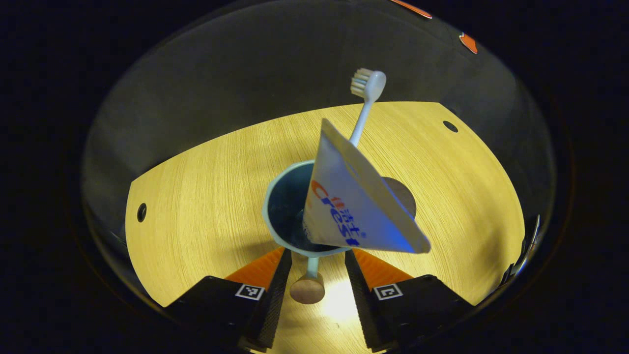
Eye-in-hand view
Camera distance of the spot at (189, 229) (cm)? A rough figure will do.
around 24 centimeters
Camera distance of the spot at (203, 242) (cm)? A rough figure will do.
around 23 centimeters
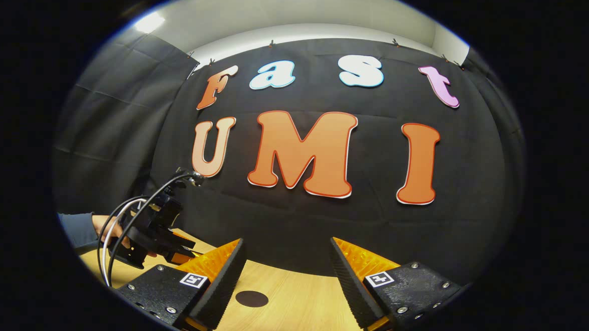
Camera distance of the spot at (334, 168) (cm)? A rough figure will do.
around 46 centimeters
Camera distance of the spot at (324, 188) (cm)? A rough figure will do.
around 46 centimeters
